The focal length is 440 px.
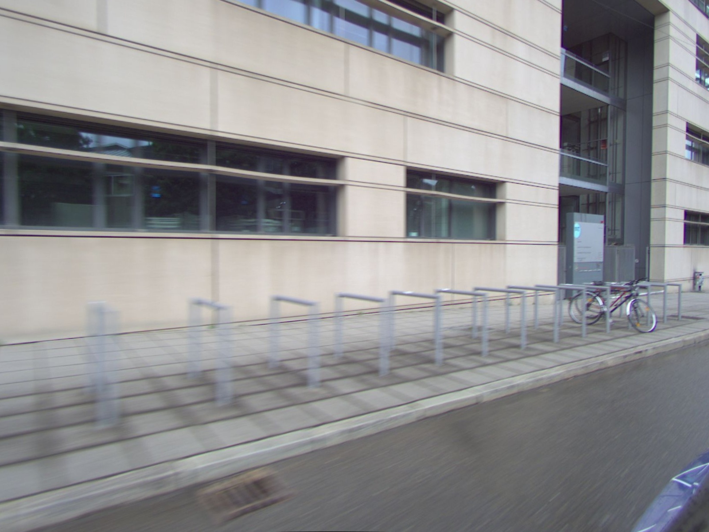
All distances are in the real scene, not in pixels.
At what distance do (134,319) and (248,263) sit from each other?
2.21 metres

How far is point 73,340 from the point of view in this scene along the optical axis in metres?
6.33

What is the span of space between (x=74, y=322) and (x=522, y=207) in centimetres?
1220

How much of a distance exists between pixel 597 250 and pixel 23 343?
1844 cm

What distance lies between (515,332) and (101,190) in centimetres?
773

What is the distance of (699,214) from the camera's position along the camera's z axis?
2499cm

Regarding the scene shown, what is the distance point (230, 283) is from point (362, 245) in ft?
10.6

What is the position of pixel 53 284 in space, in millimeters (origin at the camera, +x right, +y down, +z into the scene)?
(-4517, 274, 6379)

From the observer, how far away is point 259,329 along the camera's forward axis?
7.87 m

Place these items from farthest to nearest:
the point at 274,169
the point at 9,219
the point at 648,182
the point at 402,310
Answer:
the point at 648,182 > the point at 402,310 > the point at 274,169 > the point at 9,219

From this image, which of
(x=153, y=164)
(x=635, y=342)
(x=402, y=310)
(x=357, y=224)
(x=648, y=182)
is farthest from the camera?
(x=648, y=182)

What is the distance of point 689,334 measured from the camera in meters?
9.01

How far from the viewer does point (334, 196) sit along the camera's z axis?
10073 millimetres

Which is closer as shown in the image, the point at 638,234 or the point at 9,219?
the point at 9,219

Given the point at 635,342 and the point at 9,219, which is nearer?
the point at 9,219

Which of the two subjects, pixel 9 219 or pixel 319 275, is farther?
pixel 319 275

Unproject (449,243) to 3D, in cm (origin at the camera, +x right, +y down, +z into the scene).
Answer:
(251, -58, 1180)

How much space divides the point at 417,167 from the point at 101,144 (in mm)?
7272

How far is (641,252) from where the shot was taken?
2376 centimetres

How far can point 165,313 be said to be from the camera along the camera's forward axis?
733 centimetres

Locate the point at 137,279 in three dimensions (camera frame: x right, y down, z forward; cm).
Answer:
(-360, 22, 713)

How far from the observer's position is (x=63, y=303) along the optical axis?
6487 mm

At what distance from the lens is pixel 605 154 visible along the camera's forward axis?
986 inches
